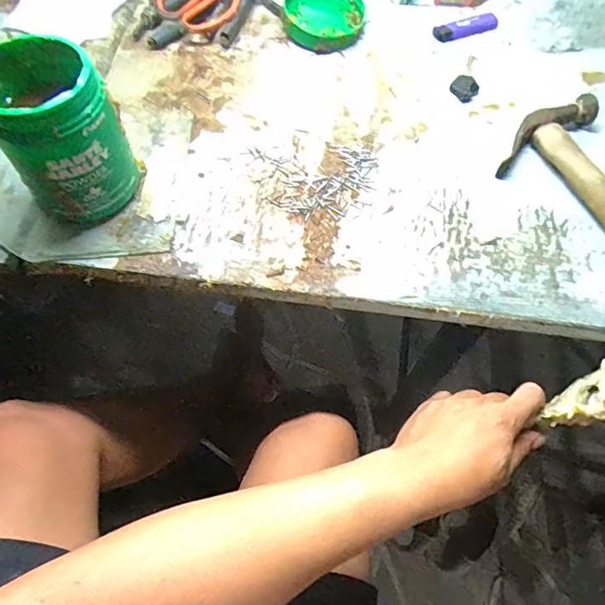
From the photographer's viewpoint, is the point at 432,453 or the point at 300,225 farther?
the point at 300,225

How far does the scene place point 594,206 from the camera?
0.450 metres

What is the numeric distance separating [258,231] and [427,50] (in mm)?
315

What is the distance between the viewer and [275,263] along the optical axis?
43.6cm

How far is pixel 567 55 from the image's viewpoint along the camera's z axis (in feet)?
1.869

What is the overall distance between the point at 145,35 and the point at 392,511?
570mm

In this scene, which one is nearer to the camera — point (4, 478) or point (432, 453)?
point (432, 453)

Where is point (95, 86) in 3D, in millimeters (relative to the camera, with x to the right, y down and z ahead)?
(-158, -164, 363)

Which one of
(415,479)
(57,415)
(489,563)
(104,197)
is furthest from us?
(489,563)

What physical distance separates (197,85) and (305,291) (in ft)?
0.936

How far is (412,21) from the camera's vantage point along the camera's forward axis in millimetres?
585

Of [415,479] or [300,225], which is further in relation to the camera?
[300,225]

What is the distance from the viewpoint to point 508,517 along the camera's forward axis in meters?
0.884

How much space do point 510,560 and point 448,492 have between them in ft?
2.222

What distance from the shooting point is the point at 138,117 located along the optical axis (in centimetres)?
50.8

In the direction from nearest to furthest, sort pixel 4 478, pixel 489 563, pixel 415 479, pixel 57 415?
pixel 415 479
pixel 4 478
pixel 57 415
pixel 489 563

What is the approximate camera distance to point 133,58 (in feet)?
1.833

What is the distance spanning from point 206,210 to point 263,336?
2.028 feet

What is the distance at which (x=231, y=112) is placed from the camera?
52.1cm

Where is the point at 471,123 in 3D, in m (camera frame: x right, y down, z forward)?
(0.177, -0.188, 0.520)

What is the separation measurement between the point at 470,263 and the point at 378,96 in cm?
22.1

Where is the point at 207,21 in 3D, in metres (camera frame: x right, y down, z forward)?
(-0.113, -0.331, 0.571)

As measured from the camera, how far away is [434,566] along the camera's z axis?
860 millimetres
